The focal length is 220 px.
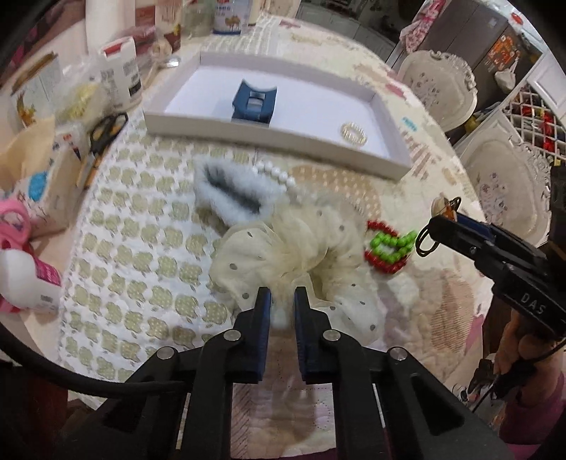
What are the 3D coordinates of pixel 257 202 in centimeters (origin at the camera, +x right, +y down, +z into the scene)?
(-1.9, -2.6, 15.9)

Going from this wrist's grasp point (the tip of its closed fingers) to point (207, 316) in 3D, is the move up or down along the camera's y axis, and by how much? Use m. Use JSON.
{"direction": "down", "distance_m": 0.026}

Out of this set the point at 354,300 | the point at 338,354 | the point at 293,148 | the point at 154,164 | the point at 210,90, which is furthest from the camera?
the point at 210,90

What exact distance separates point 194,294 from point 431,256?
0.28 m

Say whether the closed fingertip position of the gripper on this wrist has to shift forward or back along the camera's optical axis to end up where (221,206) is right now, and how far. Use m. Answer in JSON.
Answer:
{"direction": "forward", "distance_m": 0.029}

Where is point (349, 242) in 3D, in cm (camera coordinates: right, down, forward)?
(4.5, 0.3, 14.3)

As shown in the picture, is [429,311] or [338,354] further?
[429,311]

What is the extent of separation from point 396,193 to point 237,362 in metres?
0.28

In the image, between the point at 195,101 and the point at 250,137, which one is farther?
the point at 195,101

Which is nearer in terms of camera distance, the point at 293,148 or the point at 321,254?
the point at 321,254

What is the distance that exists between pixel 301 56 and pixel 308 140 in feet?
1.19

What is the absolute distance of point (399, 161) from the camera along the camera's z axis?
0.876 ft

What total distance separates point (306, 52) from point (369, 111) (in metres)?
0.27

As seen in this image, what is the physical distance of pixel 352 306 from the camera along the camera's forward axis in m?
0.12

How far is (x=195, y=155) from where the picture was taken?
20.7 centimetres

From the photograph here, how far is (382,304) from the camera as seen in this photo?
0.20 metres

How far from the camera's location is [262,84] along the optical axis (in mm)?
284

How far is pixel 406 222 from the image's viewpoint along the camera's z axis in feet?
0.81

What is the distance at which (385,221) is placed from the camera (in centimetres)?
23.5

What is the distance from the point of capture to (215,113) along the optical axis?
0.767ft

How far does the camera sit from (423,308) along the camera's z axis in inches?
8.09

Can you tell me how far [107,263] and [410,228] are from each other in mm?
335

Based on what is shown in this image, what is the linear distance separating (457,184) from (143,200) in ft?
1.73

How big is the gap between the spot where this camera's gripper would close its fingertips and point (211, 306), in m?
0.07

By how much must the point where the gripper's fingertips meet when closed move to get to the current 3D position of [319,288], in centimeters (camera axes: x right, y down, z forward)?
(2.5, 0.0, 1.3)

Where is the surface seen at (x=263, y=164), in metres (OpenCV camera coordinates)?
(-0.021, -0.075, 0.214)

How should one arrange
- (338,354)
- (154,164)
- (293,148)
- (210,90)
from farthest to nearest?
(210,90) → (293,148) → (154,164) → (338,354)
